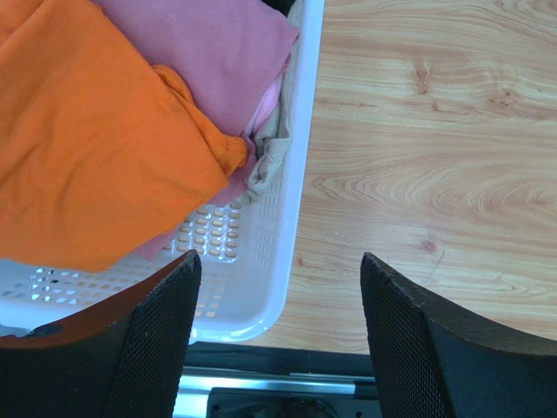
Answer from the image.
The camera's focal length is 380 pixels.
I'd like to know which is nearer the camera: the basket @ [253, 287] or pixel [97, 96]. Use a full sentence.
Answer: Measured from the camera, the closer of the basket @ [253, 287] and pixel [97, 96] is pixel [97, 96].
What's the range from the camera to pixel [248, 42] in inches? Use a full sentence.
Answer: Judging by eye, pixel [248, 42] is 10.2 inches from the camera.
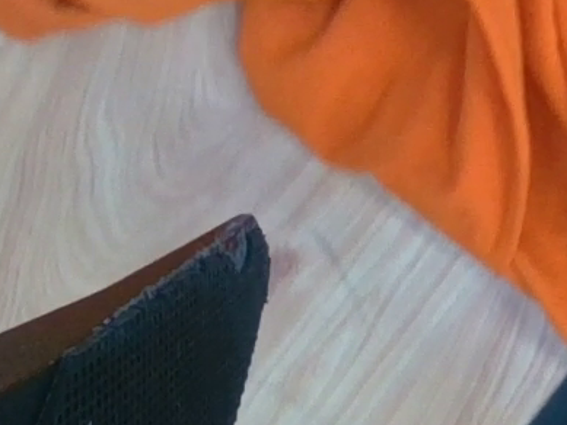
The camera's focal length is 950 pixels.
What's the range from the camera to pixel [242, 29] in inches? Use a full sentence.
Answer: Judging by eye, pixel [242, 29] is 12.5 inches from the camera.
